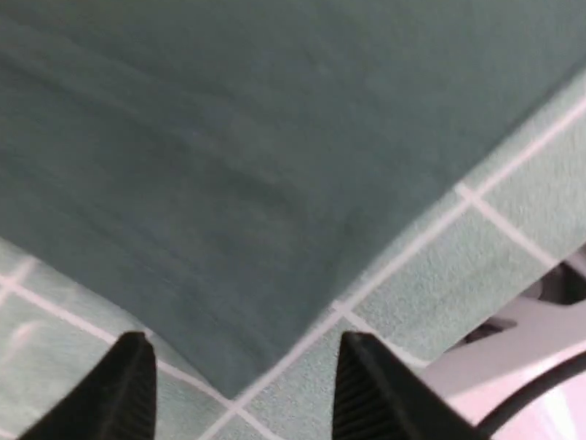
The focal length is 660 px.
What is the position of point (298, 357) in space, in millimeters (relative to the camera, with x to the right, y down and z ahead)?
(1, 41, 197)

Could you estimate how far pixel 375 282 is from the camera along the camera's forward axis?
191mm

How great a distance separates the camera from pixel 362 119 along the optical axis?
6.63 inches

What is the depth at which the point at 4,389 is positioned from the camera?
0.185m

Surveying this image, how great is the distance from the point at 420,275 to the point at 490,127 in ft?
0.149

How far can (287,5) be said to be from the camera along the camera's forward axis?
0.491 ft

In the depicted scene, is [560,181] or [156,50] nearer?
[156,50]

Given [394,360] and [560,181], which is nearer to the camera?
[394,360]

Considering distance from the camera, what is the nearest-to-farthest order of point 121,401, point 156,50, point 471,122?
point 121,401
point 156,50
point 471,122

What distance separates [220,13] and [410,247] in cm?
8.4

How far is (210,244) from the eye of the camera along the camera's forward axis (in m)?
0.172

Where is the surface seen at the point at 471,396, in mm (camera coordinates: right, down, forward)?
(69, 69, 266)

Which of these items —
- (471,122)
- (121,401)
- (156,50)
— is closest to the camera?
(121,401)

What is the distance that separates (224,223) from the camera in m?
0.170

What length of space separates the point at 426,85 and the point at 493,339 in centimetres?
14.8

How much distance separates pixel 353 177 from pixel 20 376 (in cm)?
11.0

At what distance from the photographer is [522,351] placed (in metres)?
0.278

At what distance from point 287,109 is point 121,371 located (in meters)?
0.087

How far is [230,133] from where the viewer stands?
161mm

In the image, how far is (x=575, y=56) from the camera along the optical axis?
175mm

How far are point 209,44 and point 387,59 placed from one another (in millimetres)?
44

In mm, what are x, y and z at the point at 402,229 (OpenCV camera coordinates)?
(29, 2, 182)

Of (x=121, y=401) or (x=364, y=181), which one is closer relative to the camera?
(x=121, y=401)
